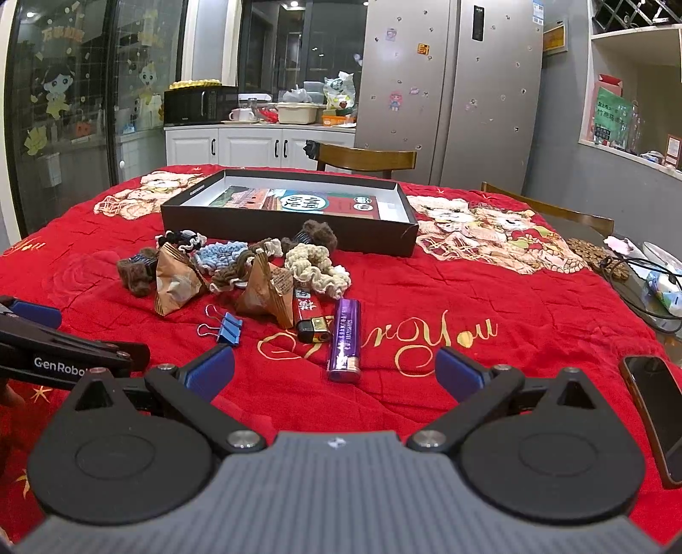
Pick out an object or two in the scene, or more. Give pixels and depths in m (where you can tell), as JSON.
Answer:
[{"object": "wooden coaster", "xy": [597, 255]}, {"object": "purple lighter", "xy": [345, 339], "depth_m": 0.219}, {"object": "blue binder clip", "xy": [228, 327], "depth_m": 0.221}, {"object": "phone", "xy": [656, 417]}, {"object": "shallow black box", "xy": [245, 226], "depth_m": 0.361}, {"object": "red lighter", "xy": [307, 317], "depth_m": 0.239}]

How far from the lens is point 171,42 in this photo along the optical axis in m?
1.720

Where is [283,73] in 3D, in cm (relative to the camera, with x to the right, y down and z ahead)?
(-41.8, -151.5, 206.7)

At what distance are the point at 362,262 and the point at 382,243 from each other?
36 millimetres

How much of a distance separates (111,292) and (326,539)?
0.309 meters

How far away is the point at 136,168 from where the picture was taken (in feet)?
5.873

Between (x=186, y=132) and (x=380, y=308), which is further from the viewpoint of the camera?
(x=186, y=132)

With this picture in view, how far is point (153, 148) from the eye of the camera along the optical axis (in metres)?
1.913

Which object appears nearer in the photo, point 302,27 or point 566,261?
point 566,261

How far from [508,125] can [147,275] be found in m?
1.638

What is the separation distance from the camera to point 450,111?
132.3cm

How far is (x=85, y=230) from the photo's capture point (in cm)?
37.5

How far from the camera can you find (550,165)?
1240mm

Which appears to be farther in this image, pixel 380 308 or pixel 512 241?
pixel 512 241

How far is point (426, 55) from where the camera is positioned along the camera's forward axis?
1201mm

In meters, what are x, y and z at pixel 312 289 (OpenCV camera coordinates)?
(-0.022, 0.015, 0.274)

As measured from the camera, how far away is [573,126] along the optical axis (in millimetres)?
1023

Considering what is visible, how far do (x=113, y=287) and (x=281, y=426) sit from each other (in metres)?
0.225
